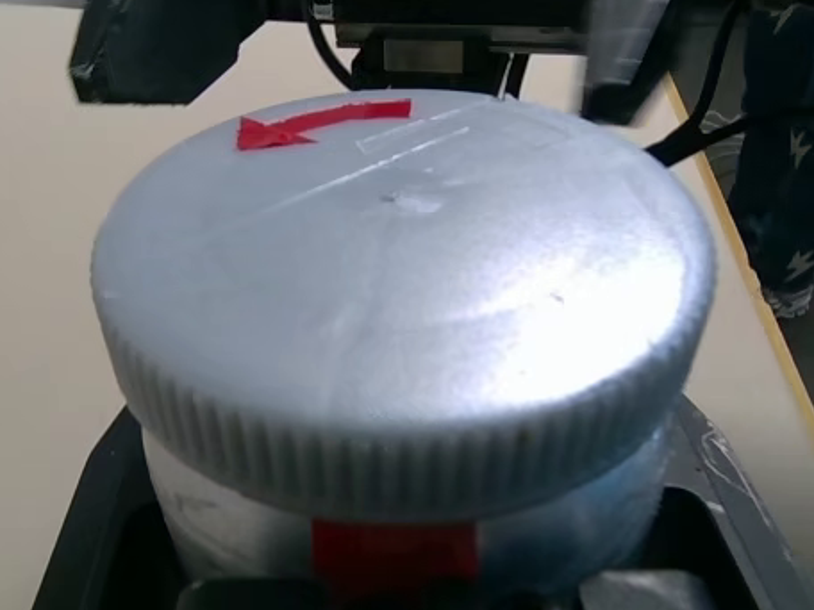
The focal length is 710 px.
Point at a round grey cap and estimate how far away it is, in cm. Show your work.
Pixel: (429, 316)
Edges: (97, 306), (709, 306)
Size in pixels = 709 - 97 = 612 px
True size ≈ 5.6 cm
Depth = focal length · true size / size in pixels = 710 · 5.6 / 612 = 6.5 cm
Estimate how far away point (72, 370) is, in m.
0.301
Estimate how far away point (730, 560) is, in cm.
7.0
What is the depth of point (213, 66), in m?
0.157
